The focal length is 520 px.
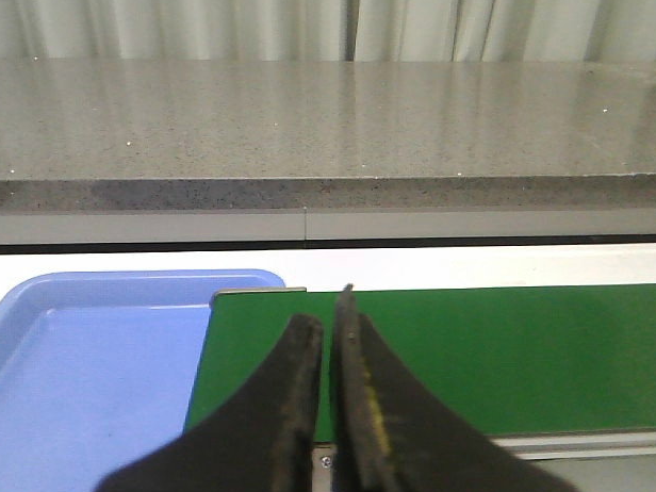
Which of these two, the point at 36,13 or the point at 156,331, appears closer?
the point at 156,331

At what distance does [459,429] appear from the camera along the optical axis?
7.3 centimetres

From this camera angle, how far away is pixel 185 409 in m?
0.421

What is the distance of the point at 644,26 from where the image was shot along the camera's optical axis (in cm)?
109.8

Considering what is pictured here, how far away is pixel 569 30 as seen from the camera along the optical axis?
42.99 inches

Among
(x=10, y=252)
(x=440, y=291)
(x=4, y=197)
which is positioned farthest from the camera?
(x=10, y=252)

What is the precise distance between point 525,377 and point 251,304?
211mm

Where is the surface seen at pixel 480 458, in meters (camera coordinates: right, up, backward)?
(0.019, -0.026, -0.067)

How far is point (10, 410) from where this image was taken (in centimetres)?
42.0

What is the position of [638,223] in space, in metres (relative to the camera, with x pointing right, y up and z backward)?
(0.377, 0.028, -0.637)

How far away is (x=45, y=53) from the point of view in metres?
1.136

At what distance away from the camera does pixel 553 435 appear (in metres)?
0.322

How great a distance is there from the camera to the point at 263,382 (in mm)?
87

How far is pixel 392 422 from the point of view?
0.074 meters

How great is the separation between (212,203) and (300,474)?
0.546 meters

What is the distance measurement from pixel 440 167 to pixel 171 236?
0.331 meters

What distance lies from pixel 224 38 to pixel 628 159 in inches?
33.00

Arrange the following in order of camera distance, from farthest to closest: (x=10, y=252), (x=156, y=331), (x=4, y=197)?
(x=10, y=252) → (x=4, y=197) → (x=156, y=331)

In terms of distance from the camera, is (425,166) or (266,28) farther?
(266,28)

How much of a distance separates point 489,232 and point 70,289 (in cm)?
46.7

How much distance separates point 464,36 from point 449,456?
115.0 cm

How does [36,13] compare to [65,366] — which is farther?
[36,13]

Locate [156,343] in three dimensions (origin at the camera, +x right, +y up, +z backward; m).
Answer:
(-0.158, -0.089, -0.486)
